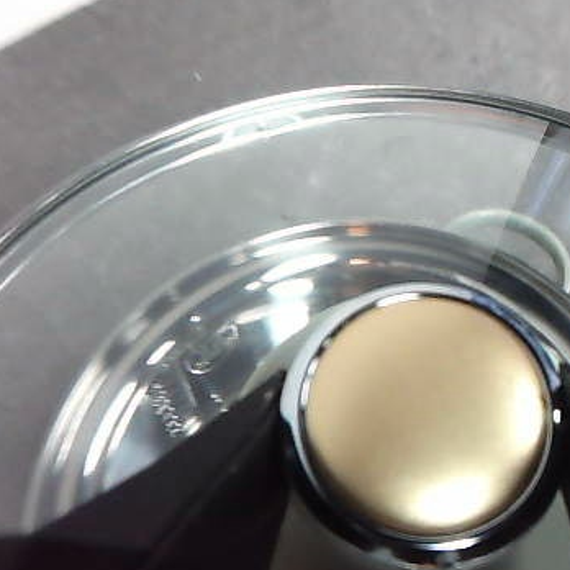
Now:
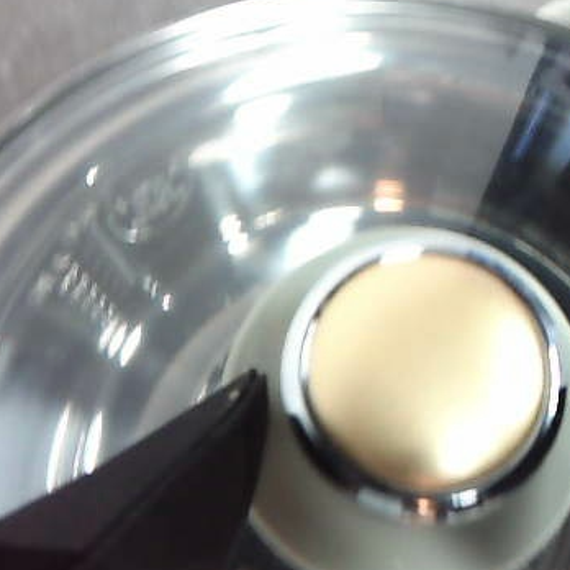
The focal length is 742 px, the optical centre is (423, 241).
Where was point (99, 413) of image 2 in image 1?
hidden
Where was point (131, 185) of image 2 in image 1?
[203, 337]
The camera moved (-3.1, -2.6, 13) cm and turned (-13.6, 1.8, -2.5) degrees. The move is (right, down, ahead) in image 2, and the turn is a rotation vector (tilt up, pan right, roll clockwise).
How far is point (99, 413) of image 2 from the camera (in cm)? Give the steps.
Same point in image 1: hidden, so can't triangulate
Estimated depth ≈ 22.2 cm
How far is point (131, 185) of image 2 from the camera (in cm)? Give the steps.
Same point in image 1: (203, 337)
Lens distortion: small
Without the rotation = (203, 337) rotated by (13.6, -1.8, 2.5) degrees = (177, 150)
Parallax in x = 177 − 131 = 46 px
Pixels from centre = 177 − 423 = -246 px
Depth = (focal length × move right − pixels from centre × move ahead) / parallax = (742 × (-3.1) − (-246) × 13) / 46 = (-2300.2 − (-3198)) / 46 = 897.8 / 46 = 19.5 cm
